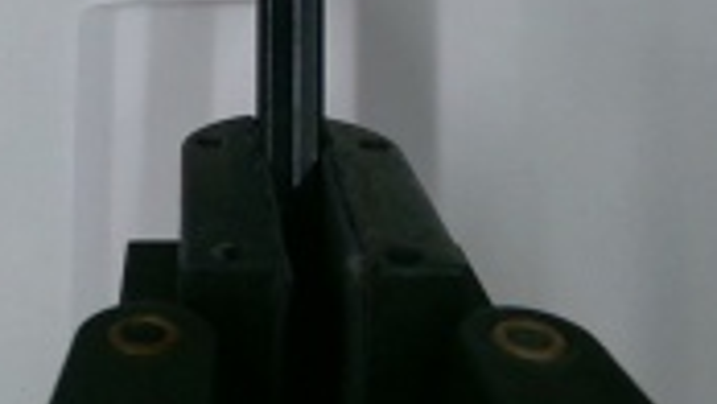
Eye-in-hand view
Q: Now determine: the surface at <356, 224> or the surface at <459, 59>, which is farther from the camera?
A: the surface at <459, 59>
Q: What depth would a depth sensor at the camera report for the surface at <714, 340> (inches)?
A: ~5.9 inches
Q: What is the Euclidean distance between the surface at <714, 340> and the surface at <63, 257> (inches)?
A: ~4.0 inches
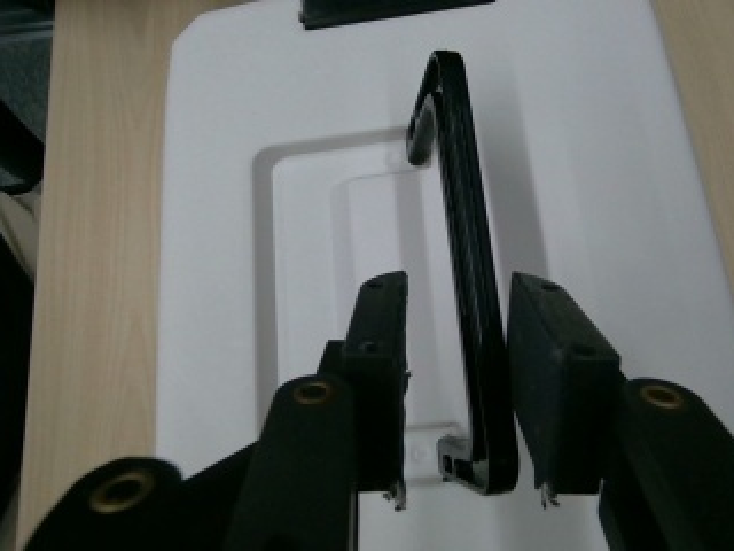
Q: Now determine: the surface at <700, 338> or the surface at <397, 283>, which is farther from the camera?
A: the surface at <700, 338>
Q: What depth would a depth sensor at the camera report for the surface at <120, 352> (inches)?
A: ~12.6 inches
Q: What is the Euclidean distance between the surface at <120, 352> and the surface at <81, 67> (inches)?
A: ~8.4 inches
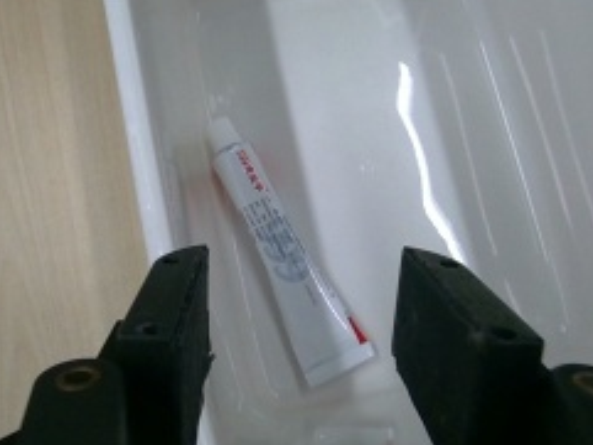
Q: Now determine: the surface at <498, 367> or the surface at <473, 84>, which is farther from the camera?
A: the surface at <473, 84>
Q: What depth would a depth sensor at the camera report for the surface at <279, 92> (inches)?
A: ~11.3 inches
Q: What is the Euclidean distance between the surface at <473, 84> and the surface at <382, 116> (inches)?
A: ~2.0 inches
